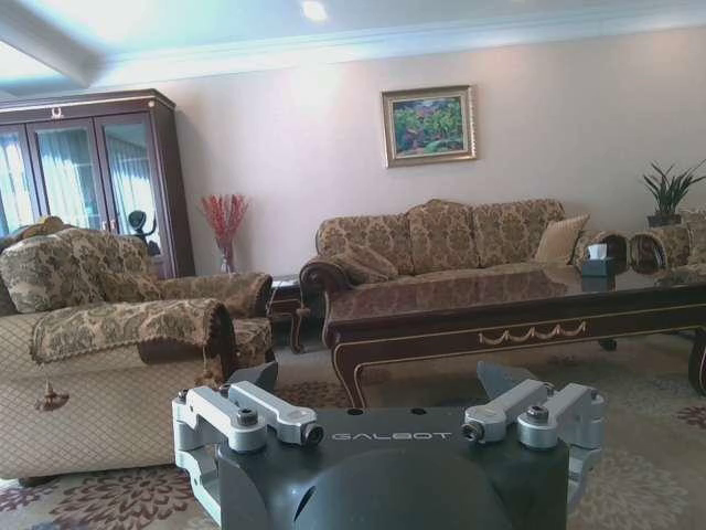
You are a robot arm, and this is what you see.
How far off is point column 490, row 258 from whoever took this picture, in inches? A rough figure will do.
It's roughly 139 in from the lens.
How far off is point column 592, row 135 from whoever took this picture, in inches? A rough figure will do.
It's roughly 149 in from the lens.
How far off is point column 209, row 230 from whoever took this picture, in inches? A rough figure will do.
It's roughly 150 in from the lens.
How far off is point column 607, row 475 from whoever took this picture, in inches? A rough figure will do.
It's roughly 55 in from the lens.
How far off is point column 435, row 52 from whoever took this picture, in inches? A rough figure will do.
It's roughly 146 in from the lens.
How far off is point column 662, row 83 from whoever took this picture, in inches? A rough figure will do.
It's roughly 148 in from the lens.
